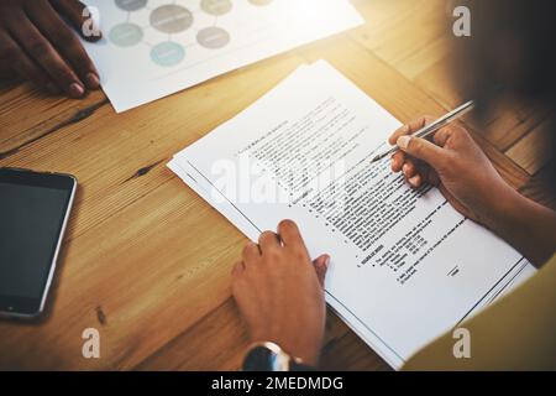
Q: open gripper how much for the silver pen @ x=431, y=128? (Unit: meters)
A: 0.008 m.
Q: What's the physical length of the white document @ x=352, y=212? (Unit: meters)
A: 0.280 m.
